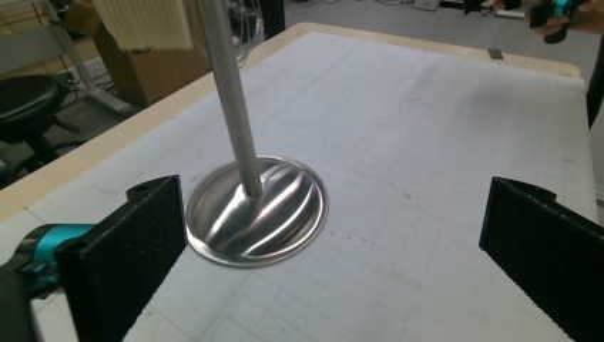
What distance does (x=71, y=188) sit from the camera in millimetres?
347

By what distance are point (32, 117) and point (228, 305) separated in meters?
1.025

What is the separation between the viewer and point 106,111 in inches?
65.75

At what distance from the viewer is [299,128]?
0.412 m

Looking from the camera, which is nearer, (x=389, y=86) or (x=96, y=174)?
(x=96, y=174)

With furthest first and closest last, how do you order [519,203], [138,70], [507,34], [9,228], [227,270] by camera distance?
1. [507,34]
2. [138,70]
3. [9,228]
4. [227,270]
5. [519,203]

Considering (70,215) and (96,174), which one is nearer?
(70,215)

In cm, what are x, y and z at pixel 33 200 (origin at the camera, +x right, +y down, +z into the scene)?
(-29.7, 3.2, 33.8)

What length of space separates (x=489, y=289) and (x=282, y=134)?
27.6 centimetres

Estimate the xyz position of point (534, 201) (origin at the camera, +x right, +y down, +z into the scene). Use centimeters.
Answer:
(5.7, 0.8, 7.5)

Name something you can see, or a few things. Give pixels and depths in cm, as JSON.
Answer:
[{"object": "spatula blade", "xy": [143, 22], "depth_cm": 18.3}]

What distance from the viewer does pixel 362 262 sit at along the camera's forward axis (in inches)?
10.43

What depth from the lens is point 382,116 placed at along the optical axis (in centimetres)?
42.7

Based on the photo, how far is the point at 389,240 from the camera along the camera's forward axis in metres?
0.280

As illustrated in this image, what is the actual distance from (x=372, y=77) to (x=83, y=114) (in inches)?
68.72

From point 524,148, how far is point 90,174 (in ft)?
1.692

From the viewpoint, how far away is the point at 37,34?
1475mm

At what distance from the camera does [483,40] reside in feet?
6.911
